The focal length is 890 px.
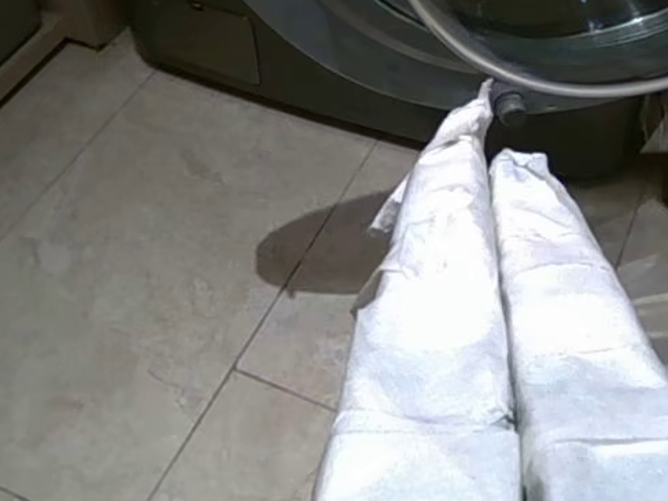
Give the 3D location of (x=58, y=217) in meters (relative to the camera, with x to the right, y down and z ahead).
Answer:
(-0.331, -0.042, 1.113)

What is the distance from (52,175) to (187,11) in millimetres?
266

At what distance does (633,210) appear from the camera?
1070mm

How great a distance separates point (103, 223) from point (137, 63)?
0.289 metres

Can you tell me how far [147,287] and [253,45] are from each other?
330 millimetres

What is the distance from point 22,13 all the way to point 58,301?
16.80 inches

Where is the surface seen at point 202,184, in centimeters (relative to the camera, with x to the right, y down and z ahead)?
(-16.2, -8.4, 113.3)

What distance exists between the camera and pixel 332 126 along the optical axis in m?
1.183

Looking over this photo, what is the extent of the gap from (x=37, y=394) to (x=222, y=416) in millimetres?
198

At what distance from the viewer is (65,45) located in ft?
4.300

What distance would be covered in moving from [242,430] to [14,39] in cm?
64.0

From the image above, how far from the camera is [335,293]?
102.1 cm

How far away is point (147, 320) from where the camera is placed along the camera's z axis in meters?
1.016

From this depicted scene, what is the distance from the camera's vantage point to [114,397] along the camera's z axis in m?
0.958

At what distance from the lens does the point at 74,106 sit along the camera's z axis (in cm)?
123.3

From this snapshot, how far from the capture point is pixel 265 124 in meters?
1.193

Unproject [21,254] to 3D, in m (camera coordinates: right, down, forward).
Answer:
(-0.363, 0.003, 1.080)

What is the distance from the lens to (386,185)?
1.115 meters
